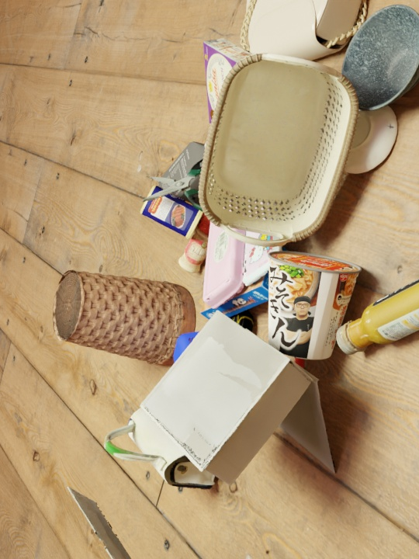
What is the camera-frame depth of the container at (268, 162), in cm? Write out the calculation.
Opposite edges: (297, 58), (255, 244)
Actual span across the line of sight ≈ 25.6 cm
Apparent span = √((297 - 255)² + (244 - 58)²) = 191 px
Focal length ≈ 710 px
Distance = focal length × actual span / apparent span = 710 × 25.6 / 191 = 95.2 cm
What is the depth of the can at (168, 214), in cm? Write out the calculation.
Opposite edges: (144, 201), (195, 227)
Actual span across the line of sight ≈ 9.8 cm
Apparent span = √((195 - 144)² + (227 - 201)²) = 57 px
Distance = focal length × actual span / apparent span = 710 × 9.8 / 57 = 122.1 cm
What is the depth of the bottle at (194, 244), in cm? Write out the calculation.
Opposite edges: (209, 221), (183, 269)
Actual span across the line of sight ≈ 9.4 cm
Apparent span = √((209 - 183)² + (269 - 221)²) = 55 px
Distance = focal length × actual span / apparent span = 710 × 9.4 / 55 = 121.3 cm
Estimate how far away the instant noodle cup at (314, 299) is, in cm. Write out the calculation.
Opposite edges: (314, 254), (314, 360)
Actual span across the line of sight ≈ 13.9 cm
Apparent span = 360 - 254 = 106 px
Distance = focal length × actual span / apparent span = 710 × 13.9 / 106 = 93.1 cm
